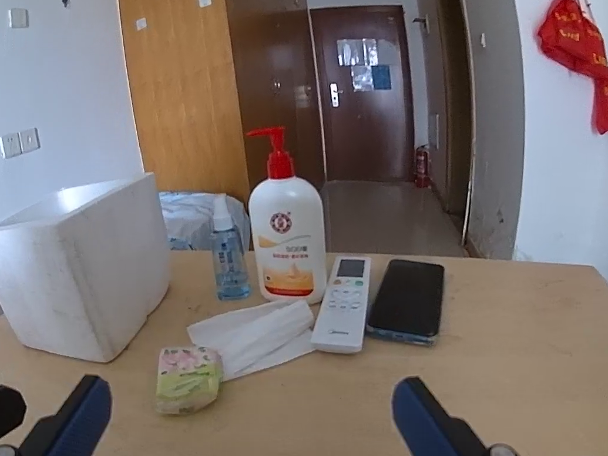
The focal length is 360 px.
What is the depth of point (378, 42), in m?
3.091
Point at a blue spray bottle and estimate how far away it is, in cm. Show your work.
Pixel: (232, 279)
Endpoints: (221, 194), (235, 299)
Apparent span = √((235 − 221)² + (299 − 194)²) = 106 px
Real span ≈ 13.0 cm
Distance from the camera = focal length × real span / apparent span = 360 × 13.0 / 106 = 44.2 cm
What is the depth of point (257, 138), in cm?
178.8
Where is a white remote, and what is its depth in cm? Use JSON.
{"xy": [339, 324], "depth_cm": 34.2}
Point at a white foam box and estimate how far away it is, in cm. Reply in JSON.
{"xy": [79, 268], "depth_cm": 31.0}
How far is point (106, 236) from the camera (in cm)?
34.8
